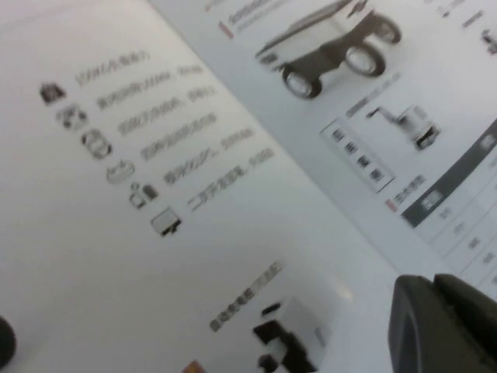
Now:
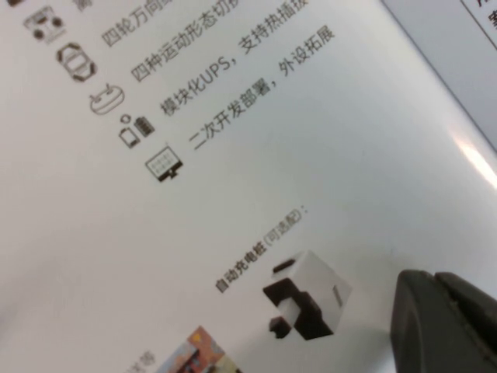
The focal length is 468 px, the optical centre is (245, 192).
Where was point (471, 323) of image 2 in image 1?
on the gripper
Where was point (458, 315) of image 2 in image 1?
on the gripper
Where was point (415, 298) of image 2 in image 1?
on the gripper
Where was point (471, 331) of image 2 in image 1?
on the gripper
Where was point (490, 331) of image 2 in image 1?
on the gripper
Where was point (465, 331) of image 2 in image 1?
on the gripper
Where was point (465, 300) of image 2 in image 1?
on the gripper
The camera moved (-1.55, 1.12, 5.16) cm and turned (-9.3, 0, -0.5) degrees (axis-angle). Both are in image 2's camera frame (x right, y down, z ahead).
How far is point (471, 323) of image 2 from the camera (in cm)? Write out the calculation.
Same point in image 1: it moves with the camera, so can't triangulate
Depth: about 8.9 cm
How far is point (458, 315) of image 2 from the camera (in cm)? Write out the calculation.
Same point in image 1: it moves with the camera, so can't triangulate
Depth: about 9.0 cm
